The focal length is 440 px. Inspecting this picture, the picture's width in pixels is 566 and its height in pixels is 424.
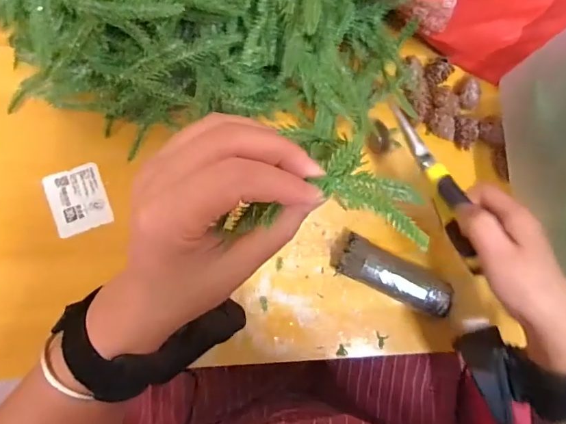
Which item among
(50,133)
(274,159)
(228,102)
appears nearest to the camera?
(274,159)

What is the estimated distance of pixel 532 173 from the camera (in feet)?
1.30

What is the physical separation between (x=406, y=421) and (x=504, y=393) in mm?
134

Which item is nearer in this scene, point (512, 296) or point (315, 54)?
point (512, 296)

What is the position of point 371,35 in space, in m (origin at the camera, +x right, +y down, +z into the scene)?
(0.079, -0.157, 0.387)

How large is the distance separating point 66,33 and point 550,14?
0.40m

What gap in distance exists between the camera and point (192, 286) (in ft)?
0.67

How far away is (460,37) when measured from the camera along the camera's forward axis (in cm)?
39.2

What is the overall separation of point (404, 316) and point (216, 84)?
0.27 meters

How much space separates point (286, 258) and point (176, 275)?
22.2 centimetres

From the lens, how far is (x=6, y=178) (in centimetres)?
40.4

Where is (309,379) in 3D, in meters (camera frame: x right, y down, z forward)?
(0.028, 0.175, 0.457)

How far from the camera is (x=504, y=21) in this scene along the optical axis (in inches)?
14.57

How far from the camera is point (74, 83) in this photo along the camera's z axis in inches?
14.21

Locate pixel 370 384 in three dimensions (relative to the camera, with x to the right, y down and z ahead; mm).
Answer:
(90, 178, 448)

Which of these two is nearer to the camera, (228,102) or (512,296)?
(512,296)

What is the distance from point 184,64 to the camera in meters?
0.34

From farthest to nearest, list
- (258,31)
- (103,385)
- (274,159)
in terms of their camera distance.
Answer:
(258,31) → (103,385) → (274,159)

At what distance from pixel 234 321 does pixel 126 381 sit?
7.3 cm

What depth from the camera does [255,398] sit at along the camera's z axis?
1.465 ft

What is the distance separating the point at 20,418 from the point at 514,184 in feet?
1.38

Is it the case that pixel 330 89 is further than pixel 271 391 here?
No

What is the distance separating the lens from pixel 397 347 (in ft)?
1.34
